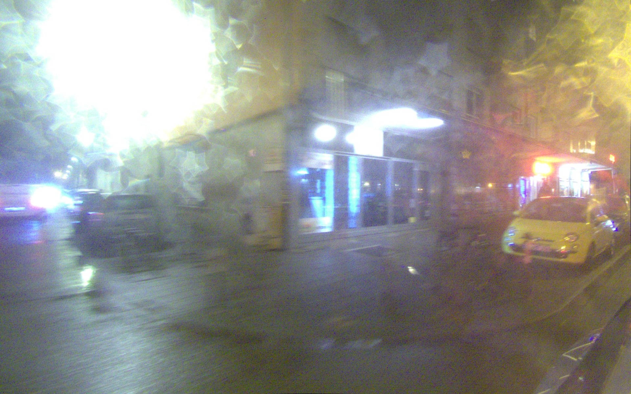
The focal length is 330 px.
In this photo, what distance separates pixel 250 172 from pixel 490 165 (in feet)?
40.9

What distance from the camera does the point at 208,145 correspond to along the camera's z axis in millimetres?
11821

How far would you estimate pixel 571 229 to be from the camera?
6675 mm

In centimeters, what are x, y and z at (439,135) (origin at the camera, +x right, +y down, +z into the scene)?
(486, -213, 1236)

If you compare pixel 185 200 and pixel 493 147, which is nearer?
pixel 185 200

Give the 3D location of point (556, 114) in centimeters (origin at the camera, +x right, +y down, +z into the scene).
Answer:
(1627, -502, 2169)

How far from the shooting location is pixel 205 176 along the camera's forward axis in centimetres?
1211

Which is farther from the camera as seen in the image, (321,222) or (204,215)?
(204,215)

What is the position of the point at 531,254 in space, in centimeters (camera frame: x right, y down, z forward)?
(473, 126, 701)

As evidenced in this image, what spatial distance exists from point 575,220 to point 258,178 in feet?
24.7

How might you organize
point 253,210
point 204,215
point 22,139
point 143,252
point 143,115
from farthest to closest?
point 22,139, point 143,115, point 204,215, point 253,210, point 143,252

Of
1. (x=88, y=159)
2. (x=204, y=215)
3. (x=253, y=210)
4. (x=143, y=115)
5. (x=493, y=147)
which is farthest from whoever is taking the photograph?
(x=88, y=159)

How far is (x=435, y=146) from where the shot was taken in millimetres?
12711

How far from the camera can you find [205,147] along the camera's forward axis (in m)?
12.1

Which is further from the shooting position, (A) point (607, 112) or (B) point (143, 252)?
(A) point (607, 112)

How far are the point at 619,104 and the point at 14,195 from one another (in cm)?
9009

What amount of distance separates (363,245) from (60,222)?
1551cm

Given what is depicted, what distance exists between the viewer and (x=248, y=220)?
29.9ft

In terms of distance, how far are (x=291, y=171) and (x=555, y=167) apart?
23.5 m

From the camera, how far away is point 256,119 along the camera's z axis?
9375mm

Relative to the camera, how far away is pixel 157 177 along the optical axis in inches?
845

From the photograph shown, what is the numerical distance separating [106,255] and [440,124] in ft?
33.4

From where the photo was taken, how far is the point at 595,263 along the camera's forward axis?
6.55m
